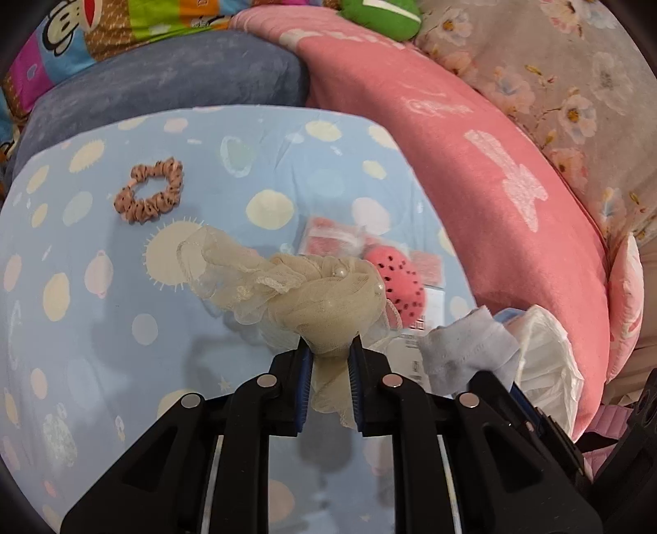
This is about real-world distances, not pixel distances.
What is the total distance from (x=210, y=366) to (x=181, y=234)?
114mm

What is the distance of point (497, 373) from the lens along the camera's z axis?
0.115 meters

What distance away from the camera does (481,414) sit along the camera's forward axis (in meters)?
0.056

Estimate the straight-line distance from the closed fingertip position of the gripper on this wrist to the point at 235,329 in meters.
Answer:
0.086

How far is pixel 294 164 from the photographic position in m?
0.266

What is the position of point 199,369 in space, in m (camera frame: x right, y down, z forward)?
(-0.095, 0.075, 0.157)

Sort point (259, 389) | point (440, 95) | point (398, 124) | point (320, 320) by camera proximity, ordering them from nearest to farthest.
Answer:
1. point (259, 389)
2. point (320, 320)
3. point (398, 124)
4. point (440, 95)

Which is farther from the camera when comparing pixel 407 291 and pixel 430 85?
pixel 430 85

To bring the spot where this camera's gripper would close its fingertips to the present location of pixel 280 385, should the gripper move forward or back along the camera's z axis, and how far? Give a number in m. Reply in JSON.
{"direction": "back", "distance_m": 0.055}

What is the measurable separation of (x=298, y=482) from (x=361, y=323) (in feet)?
0.480

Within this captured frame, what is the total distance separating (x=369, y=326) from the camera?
0.118 meters

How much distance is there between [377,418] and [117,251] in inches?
9.27

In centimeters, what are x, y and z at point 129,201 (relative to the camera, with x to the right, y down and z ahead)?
(-18.6, -6.1, 17.6)

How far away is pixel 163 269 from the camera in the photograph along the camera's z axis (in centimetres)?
17.7

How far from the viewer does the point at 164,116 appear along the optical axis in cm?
24.8

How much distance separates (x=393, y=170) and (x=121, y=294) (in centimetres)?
34.3

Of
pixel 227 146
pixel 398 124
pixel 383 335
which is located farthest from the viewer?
pixel 398 124

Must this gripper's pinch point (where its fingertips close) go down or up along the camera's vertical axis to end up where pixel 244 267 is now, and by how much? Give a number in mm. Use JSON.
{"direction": "up", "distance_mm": 35}

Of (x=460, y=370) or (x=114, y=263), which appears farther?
(x=114, y=263)

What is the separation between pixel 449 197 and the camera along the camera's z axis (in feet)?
1.222

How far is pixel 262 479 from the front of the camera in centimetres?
4.3

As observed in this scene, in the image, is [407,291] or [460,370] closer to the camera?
[460,370]

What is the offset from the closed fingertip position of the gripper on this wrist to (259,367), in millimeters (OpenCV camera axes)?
(-51, 39, 41)

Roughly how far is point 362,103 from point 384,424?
50.0 centimetres

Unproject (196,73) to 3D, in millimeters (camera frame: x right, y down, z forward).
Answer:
(-269, -389, 344)

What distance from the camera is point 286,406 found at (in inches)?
2.75

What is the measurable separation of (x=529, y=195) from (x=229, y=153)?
1.748 ft
